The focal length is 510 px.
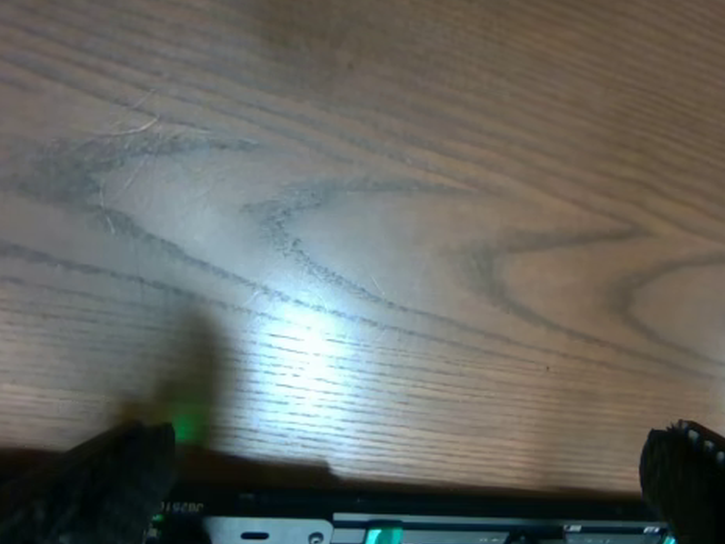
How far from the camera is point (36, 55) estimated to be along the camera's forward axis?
0.705 feet

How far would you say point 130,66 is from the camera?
219 mm

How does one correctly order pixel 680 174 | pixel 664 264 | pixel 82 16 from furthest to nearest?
pixel 664 264
pixel 680 174
pixel 82 16

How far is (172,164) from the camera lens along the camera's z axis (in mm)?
237

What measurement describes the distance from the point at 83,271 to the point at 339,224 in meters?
0.123

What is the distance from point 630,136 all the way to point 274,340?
0.714 feet

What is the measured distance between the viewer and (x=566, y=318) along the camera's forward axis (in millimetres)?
294

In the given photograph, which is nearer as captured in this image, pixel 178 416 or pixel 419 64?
pixel 419 64

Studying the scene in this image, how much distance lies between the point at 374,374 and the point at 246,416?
7.7 cm

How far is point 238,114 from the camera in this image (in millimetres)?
231

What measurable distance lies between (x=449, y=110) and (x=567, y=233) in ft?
0.319

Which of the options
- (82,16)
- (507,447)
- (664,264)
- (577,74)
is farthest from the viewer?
(507,447)

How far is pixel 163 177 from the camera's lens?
239 millimetres

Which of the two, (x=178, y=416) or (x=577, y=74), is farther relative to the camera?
(x=178, y=416)

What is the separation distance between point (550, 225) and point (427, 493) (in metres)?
0.197

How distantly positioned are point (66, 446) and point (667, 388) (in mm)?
372

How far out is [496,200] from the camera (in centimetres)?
26.0

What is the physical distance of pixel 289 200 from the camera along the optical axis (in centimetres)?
24.9

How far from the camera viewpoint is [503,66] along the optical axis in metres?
0.233

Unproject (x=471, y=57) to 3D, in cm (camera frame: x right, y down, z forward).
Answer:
(5.0, -9.9, 23.0)

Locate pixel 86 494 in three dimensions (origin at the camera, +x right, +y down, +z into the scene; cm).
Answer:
(-3.6, 3.0, 7.1)

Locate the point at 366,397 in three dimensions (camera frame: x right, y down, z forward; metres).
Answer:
(0.003, 0.074, 0.302)
